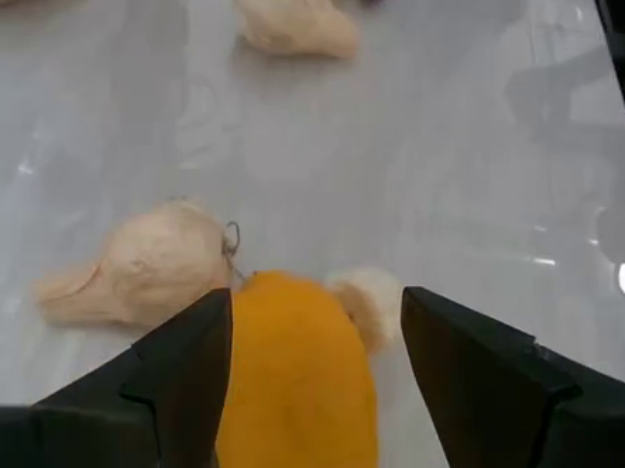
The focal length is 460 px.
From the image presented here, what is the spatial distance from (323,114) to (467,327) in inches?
6.23

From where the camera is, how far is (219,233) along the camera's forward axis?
0.534ft

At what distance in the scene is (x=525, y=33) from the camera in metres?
0.29

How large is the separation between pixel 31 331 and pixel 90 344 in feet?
0.07

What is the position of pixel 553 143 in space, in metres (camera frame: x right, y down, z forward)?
(0.128, -0.049, 0.255)

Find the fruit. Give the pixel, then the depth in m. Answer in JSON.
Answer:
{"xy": [296, 393], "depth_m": 0.139}

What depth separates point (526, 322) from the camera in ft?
0.67

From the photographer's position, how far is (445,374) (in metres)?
0.09

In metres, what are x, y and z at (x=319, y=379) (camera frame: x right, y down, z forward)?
(0.002, 0.045, 0.141)

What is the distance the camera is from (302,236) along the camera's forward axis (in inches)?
7.54

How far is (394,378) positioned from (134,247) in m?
0.11

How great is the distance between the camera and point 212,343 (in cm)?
8.5

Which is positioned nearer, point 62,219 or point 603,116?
point 62,219

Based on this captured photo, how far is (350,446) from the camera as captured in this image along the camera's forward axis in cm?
14.0

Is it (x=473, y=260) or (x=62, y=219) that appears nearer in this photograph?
(x=62, y=219)

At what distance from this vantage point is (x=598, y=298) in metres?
0.22

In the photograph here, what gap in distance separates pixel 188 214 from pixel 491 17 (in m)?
0.24

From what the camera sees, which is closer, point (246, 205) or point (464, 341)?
point (464, 341)
